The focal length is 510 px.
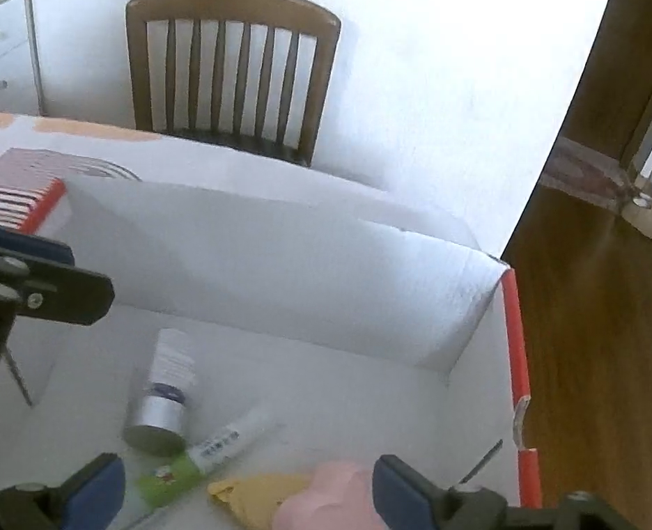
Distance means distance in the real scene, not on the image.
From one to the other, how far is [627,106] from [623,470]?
205.1 centimetres

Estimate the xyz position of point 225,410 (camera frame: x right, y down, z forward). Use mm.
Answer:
(-62, 90, 310)

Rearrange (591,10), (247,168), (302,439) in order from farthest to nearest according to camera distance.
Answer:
(591,10) > (247,168) > (302,439)

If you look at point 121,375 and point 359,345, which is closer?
point 121,375

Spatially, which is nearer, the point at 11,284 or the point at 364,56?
the point at 11,284

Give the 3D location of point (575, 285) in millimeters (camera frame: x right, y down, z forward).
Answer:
(930, 47, 1772)

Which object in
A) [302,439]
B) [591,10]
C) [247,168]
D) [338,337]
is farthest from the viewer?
[591,10]

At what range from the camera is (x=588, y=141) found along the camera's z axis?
261.2 cm

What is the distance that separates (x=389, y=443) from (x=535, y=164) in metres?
1.041

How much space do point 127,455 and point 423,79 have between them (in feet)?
3.375

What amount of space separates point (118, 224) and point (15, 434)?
14.8 cm

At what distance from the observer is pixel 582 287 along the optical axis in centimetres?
177.3

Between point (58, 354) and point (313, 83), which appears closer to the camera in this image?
point (58, 354)

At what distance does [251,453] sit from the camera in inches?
11.50

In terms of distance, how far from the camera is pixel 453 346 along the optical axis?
1.125 ft

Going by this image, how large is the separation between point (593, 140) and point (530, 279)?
141.6 centimetres

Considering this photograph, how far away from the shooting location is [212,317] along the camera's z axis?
1.164ft

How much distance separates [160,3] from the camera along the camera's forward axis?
0.965 meters

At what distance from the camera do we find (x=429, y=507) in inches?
3.82

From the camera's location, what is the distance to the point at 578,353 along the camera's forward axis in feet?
4.979

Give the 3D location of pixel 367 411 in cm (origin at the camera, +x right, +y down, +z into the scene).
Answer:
(2.8, 9.4, 32.9)

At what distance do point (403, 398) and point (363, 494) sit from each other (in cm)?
10.0

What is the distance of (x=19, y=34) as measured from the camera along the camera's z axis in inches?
40.75
